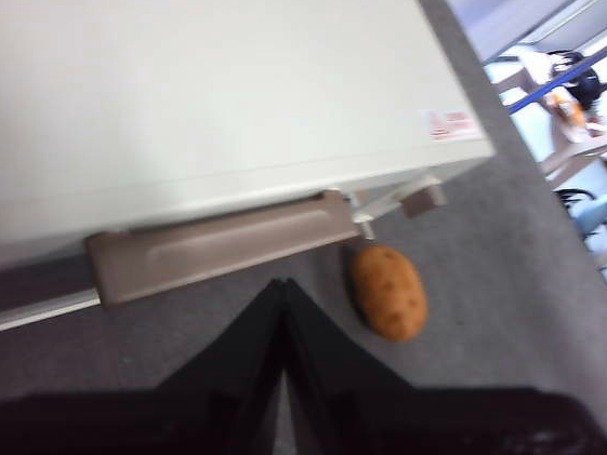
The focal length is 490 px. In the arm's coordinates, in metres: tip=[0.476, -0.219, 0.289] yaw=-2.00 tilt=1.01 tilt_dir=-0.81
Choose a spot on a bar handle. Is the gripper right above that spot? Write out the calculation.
Bar handle: pixel (220, 245)
Going straight down, the gripper lands at: (190, 365)
Error right in the image ~ 0.012 m
Error up in the image ~ 0.052 m
Image right, in the arm's axes = (cos(yaw), sin(yaw)) = (cos(-2.00), sin(-2.00)) = (-0.416, -0.909)
Image up, in the arm's axes = (-sin(yaw), cos(yaw)) = (0.909, -0.416)
Move = error right * image right + error up * image up = 0.012 * (-0.416, -0.909) + 0.052 * (0.909, -0.416) = (0.042, -0.033) m
Goal = tip + move = (0.476, -0.219) + (0.042, -0.033) = (0.518, -0.252) m
Length of the move = sqrt(0.042**2 + (-0.033)**2) = 0.053 m
Lined up (within 0.02 m)? 0.053 >= 0.02, so no
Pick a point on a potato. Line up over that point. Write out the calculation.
Potato: pixel (391, 292)
Going straight down, the gripper lands at: (190, 365)
Error right in the image ~ 0.243 m
Error up in the image ~ 0.119 m
Image right, in the arm's axes = (cos(yaw), sin(yaw)) = (cos(-2.00), sin(-2.00)) = (-0.416, -0.909)
Image up, in the arm's axes = (-sin(yaw), cos(yaw)) = (0.909, -0.416)
Move = error right * image right + error up * image up = 0.243 * (-0.416, -0.909) + 0.119 * (0.909, -0.416) = (0.007, -0.270) m
Goal = tip + move = (0.476, -0.219) + (0.007, -0.270) = (0.483, -0.489) m
Length of the move = sqrt(0.007**2 + (-0.270)**2) = 0.270 m
Lined up already (within 0.02 m)? 0.270 >= 0.02, so no
